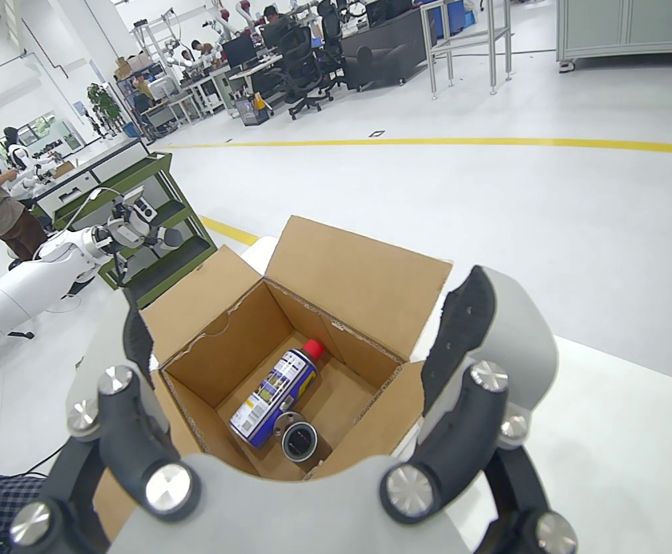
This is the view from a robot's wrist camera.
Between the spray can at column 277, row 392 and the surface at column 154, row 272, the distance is 188.0 cm.
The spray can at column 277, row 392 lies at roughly 49.1 cm from the camera.
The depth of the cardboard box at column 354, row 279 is 43.1 cm.
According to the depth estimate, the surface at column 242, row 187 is 303.3 cm from the camera.
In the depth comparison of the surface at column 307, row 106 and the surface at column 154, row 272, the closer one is the surface at column 154, row 272.
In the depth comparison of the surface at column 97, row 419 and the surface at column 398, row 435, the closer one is the surface at column 97, row 419.
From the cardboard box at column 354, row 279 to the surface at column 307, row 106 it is 471.3 cm.
